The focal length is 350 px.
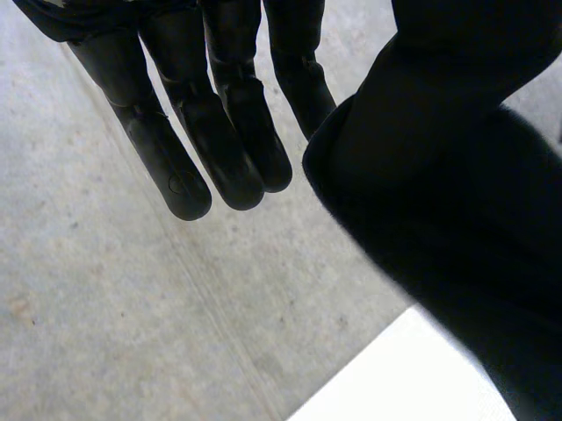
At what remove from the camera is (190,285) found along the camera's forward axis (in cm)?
62.4

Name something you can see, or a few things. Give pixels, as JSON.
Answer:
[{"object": "garment", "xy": [457, 220]}]

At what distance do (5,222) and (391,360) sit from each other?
68.5 centimetres

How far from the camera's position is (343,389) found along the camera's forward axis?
0.611 meters

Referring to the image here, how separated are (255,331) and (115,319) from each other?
0.804ft

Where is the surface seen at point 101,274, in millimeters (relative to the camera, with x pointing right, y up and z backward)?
(-302, -103, -573)

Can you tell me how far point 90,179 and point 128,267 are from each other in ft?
0.562

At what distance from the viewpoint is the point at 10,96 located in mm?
589

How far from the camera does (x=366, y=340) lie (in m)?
0.734

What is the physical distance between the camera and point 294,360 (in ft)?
2.176

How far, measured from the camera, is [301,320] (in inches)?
27.17

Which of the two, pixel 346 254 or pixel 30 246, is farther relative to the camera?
pixel 346 254

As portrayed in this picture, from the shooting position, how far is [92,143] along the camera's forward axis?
2.040 feet

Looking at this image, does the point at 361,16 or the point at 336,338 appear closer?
the point at 336,338

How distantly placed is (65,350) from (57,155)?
32.4 cm

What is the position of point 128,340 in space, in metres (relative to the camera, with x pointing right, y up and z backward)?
(-0.252, -0.210, -0.563)

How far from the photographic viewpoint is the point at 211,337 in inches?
24.24

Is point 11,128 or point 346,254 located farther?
point 346,254
